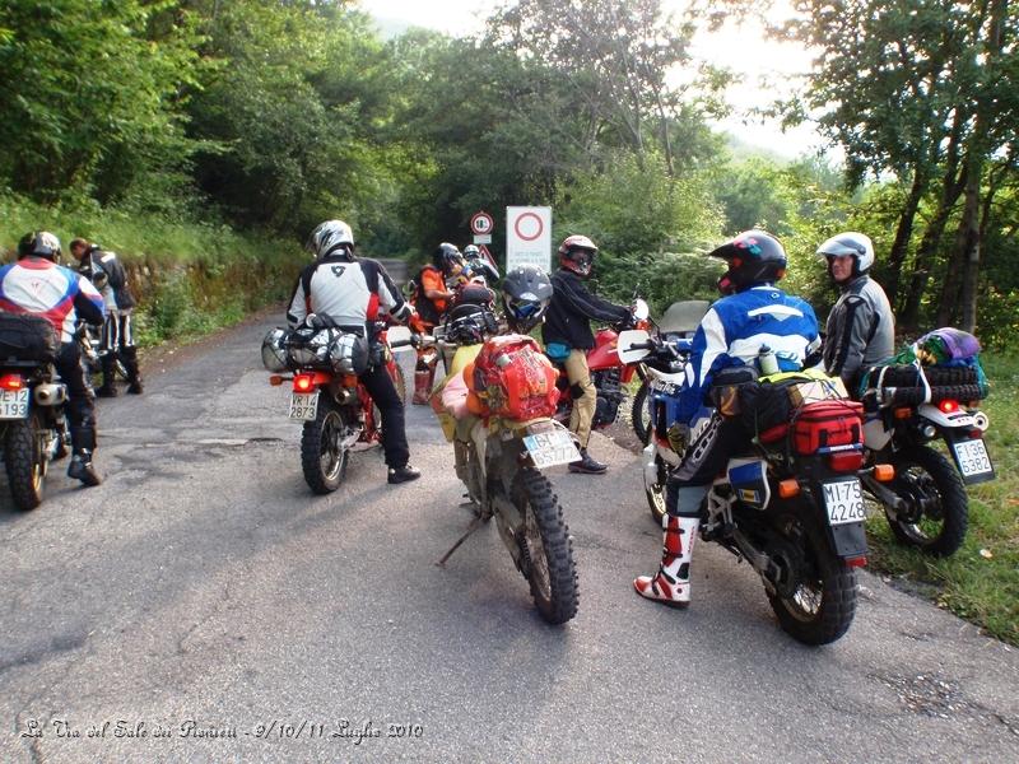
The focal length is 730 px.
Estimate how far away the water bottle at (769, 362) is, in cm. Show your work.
Endpoints: (763, 345), (770, 375)
Real size ≈ 14.4 cm
Apparent size = √((770 − 763)² + (375 − 345)²) = 31 px
Distance = focal length × real size / apparent size = 730 × 14.4 / 31 = 339.1 cm
